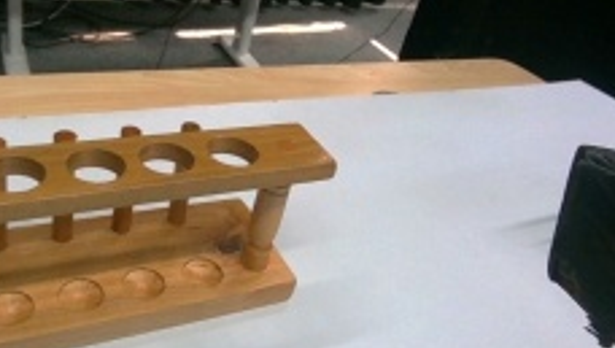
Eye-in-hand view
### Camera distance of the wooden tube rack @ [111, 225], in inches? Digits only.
11.5

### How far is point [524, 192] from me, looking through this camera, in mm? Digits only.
465

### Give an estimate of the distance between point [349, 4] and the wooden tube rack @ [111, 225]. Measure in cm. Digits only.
253.0

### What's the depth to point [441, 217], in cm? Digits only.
40.9

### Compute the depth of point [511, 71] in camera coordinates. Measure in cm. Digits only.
73.8

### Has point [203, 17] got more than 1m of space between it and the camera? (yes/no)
Yes.

